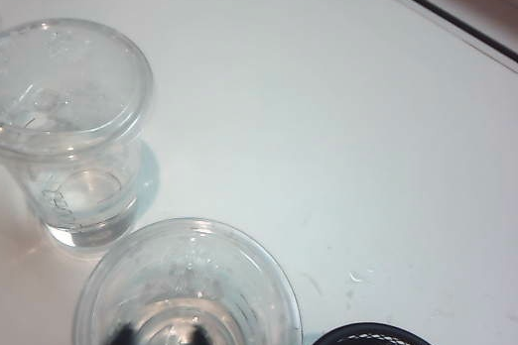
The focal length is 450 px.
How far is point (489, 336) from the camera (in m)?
0.319
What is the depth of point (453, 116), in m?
0.434
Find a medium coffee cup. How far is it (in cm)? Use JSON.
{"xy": [189, 306], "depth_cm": 19.5}
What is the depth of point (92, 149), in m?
0.208
